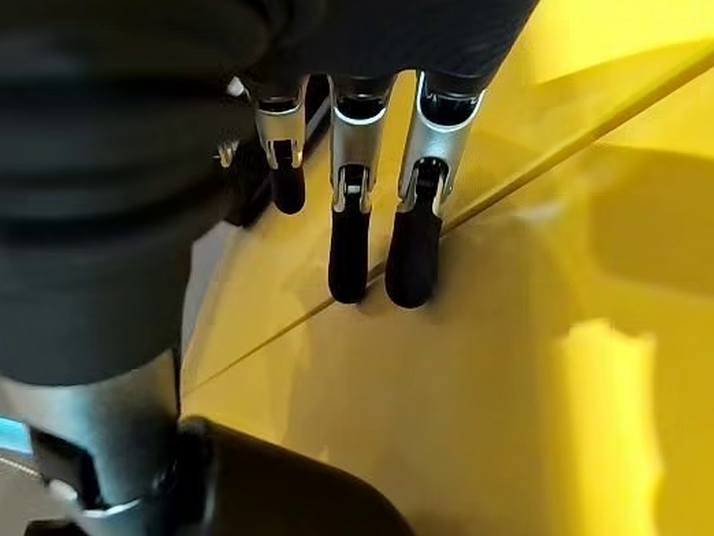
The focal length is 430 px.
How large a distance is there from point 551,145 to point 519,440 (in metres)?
0.079

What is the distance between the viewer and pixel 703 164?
90 mm

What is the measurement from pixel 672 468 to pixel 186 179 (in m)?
0.091

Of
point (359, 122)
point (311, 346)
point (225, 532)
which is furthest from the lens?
point (311, 346)

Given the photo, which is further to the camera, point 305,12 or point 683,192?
point 683,192

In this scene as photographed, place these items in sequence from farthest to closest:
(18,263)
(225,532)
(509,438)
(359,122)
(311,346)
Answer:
1. (311,346)
2. (359,122)
3. (509,438)
4. (225,532)
5. (18,263)

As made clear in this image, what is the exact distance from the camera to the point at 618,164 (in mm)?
105

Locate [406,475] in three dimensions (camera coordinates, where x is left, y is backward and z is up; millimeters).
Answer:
(-15, -128, -62)

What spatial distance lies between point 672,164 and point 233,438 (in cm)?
10.7

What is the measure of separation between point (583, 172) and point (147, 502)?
0.123 meters

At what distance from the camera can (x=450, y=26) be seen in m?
0.076

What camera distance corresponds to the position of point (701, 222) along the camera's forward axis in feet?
0.284

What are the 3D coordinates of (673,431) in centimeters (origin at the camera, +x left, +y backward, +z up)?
(-5.5, -7.8, -2.9)

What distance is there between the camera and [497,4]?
72mm

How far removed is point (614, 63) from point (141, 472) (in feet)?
0.467

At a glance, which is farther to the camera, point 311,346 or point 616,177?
point 311,346

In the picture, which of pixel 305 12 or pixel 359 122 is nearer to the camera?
pixel 305 12

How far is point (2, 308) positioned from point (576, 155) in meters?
0.125

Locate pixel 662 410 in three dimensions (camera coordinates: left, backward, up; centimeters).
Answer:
(-5.5, -8.0, -2.6)

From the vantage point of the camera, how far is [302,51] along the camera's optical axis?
0.263ft

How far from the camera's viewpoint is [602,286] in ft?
0.322

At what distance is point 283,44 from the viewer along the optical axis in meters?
0.070

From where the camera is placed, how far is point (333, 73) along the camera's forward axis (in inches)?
3.49
